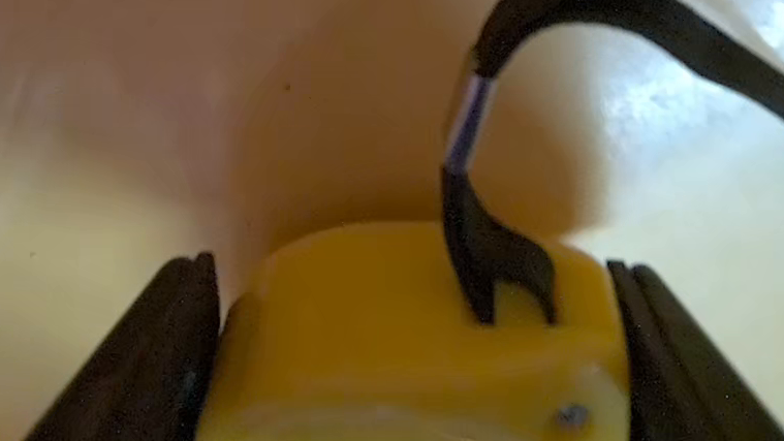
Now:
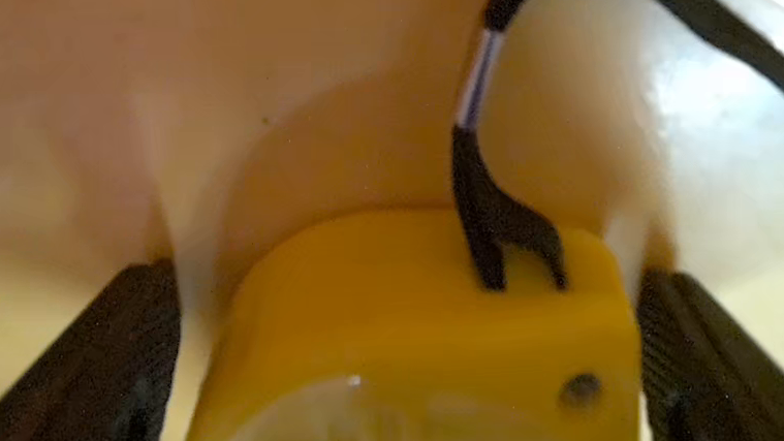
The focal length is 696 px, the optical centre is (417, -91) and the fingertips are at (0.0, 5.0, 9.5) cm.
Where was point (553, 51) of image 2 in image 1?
[528, 66]
